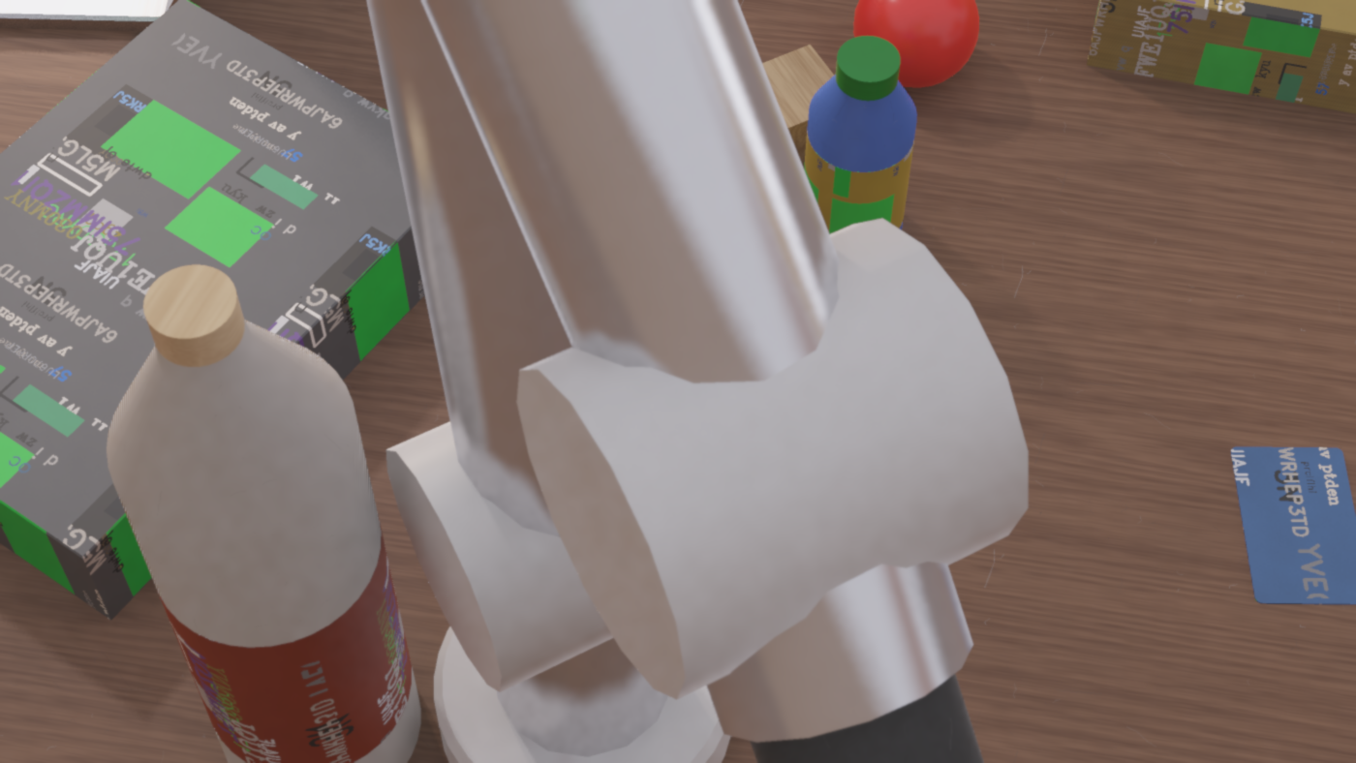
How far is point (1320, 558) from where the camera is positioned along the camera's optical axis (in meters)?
0.989

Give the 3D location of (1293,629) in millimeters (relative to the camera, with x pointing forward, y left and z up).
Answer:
(969, -282, -114)

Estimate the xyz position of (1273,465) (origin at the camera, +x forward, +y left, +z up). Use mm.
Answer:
(1019, -286, -40)

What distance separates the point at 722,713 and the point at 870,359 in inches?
4.41

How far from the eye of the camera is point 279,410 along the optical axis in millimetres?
717

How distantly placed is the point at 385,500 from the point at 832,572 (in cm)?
48.4

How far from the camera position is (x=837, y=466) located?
54.8 cm

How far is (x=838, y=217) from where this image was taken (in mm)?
1057

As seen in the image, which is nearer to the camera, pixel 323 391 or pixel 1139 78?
pixel 323 391

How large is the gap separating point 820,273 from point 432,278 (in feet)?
0.521

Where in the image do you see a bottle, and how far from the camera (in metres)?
(262, 534), 0.728 metres

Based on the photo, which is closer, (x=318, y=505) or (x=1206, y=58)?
(x=318, y=505)

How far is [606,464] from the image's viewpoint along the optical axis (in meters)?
0.538

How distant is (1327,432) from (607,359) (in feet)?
1.898

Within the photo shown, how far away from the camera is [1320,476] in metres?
1.015

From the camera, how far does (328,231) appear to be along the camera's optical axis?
1.028 meters

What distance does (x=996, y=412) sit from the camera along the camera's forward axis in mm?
563

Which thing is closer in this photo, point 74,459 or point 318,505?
point 318,505
